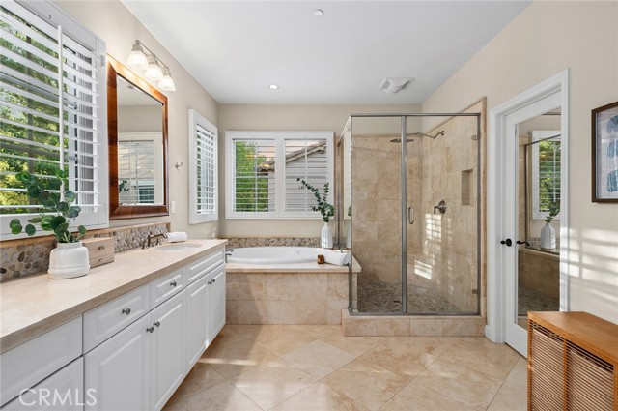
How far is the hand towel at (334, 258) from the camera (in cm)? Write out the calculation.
Endpoints: (317, 256), (351, 259)
Actual span ≈ 37.9 cm
Span in the image = √((351 − 317)² + (259 − 256)²) = 34 px
Focal length ≈ 290 px
Depth = focal length × actual span / span in the image = 290 × 37.9 / 34 = 323.3 cm
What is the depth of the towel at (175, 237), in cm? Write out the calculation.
Endpoints: (166, 237), (187, 236)
Actual span ≈ 20.2 cm
Span in the image = √((187 − 166)² + (237 − 236)²) = 21 px
Depth = focal length × actual span / span in the image = 290 × 20.2 / 21 = 279.0 cm
